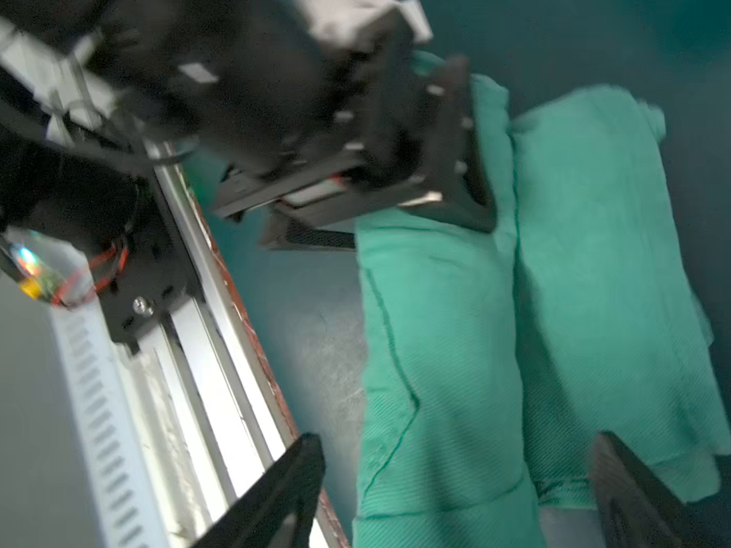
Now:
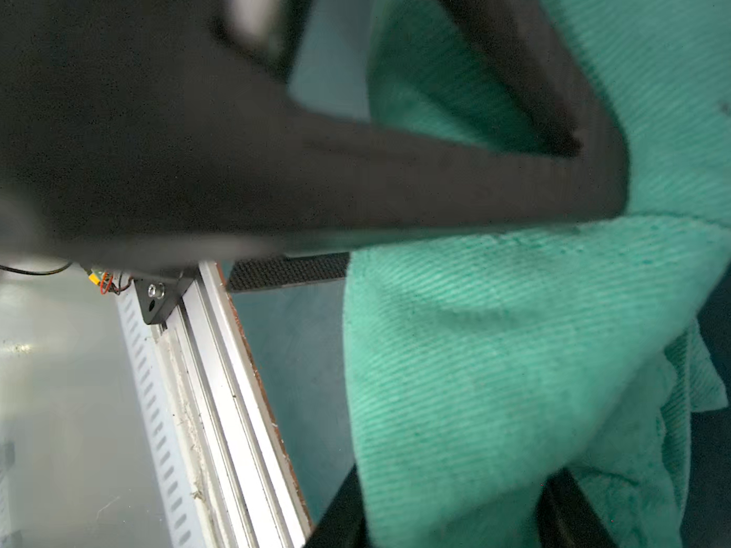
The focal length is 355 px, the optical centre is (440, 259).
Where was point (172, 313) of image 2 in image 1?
[150, 332]
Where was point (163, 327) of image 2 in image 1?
[132, 349]
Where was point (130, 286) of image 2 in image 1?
[90, 301]
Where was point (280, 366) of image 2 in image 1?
[311, 385]
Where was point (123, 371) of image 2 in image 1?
[52, 397]
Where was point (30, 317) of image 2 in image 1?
out of view
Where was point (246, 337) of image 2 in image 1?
[268, 358]
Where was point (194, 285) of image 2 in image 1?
[195, 303]
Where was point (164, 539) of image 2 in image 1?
out of view
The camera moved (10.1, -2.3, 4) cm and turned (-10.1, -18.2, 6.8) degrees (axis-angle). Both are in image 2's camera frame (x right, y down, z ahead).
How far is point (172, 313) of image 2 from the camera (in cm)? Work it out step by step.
Same point in image 1: (150, 332)
Lens distortion: small
With the camera's turn undone = (150, 332) rotated by (10.1, 18.2, -6.8) degrees = (312, 283)
Parallax in x = 312 − 172 = 140 px
Pixels from centre = 312 − 440 = -128 px
Depth = (focal length × move right − pixels from centre × move ahead) / parallax = (355 × 10.1 − (-128) × 4) / 140 = (3585.5 − (-512)) / 140 = 4097.5 / 140 = 29.3 cm
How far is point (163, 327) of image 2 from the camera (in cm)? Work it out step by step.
Same point in image 1: (132, 349)
Lens distortion: small
With the camera's turn undone = (132, 349) rotated by (10.1, 18.2, -6.8) degrees = (303, 297)
Parallax in x = 303 − 163 = 140 px
Pixels from centre = 303 − 440 = -137 px
Depth = (focal length × move right − pixels from centre × move ahead) / parallax = (355 × 10.1 − (-137) × 4) / 140 = (3585.5 − (-548)) / 140 = 4133.5 / 140 = 29.5 cm
